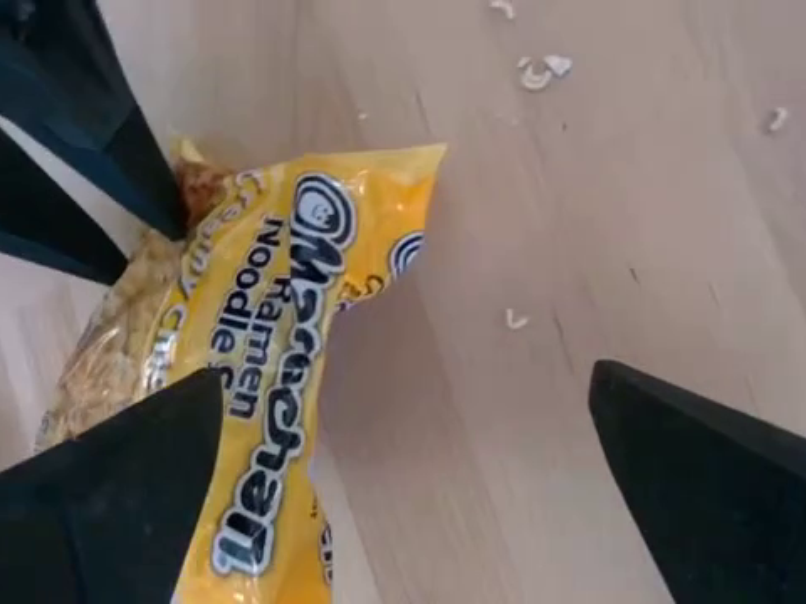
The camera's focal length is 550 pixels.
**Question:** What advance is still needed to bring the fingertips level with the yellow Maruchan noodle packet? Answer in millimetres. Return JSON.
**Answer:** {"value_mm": 40}

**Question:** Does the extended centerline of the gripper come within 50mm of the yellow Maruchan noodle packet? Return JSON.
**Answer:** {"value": true}

